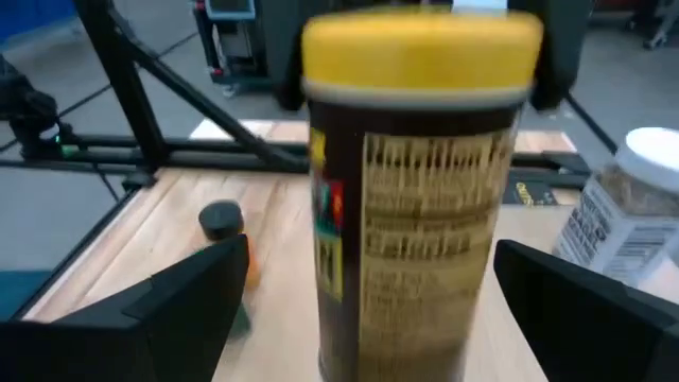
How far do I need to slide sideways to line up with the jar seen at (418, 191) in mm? 4 mm to the right, approximately.
